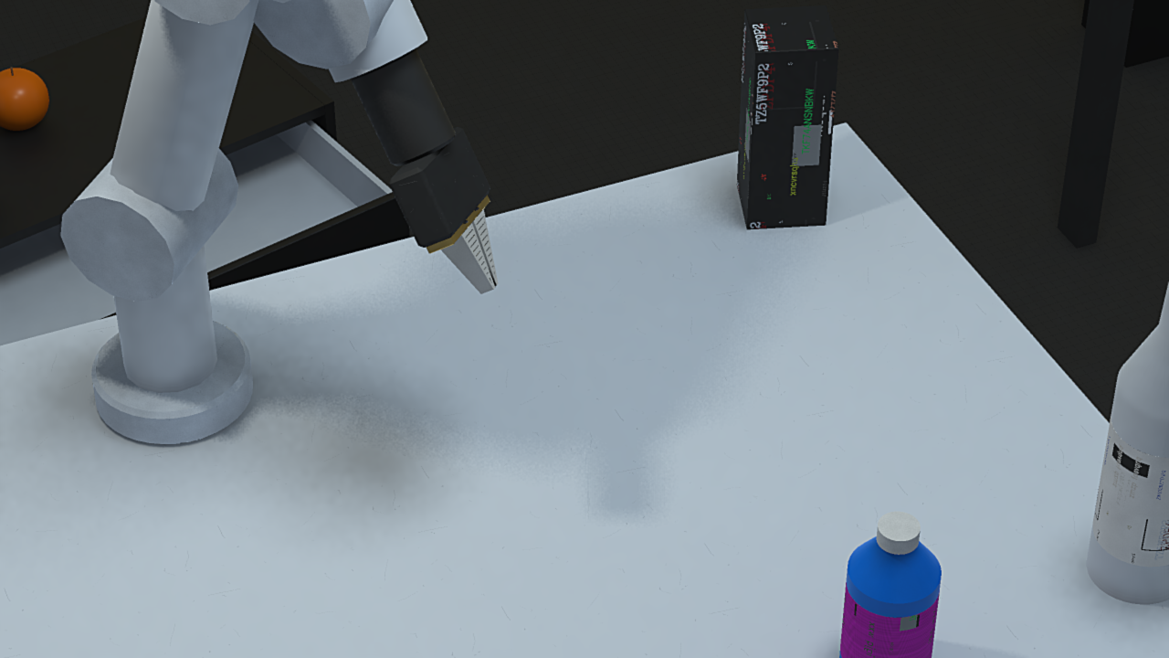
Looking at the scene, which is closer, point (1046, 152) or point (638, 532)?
point (638, 532)

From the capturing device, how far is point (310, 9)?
1.896m

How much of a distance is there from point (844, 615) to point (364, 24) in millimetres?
544

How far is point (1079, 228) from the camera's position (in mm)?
3668

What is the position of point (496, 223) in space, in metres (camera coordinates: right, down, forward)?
(-0.078, -0.094, 2.374)

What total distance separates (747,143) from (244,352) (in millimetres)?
478

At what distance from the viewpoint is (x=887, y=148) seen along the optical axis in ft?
12.713

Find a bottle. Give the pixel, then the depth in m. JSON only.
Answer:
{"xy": [891, 594], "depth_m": 1.880}

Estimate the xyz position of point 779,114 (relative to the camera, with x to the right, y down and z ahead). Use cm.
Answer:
(16.7, -18.3, 228.8)

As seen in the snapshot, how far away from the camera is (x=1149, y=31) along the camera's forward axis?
13.123 feet

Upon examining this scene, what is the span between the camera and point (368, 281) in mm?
2311

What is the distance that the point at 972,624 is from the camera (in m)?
2.000

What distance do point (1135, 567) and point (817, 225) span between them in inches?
19.93

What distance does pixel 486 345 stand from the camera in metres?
2.246

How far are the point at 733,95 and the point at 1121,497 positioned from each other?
2.076 m

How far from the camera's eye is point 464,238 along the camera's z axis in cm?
194.9

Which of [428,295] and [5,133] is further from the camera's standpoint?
[5,133]

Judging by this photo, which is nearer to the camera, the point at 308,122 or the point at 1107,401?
the point at 308,122
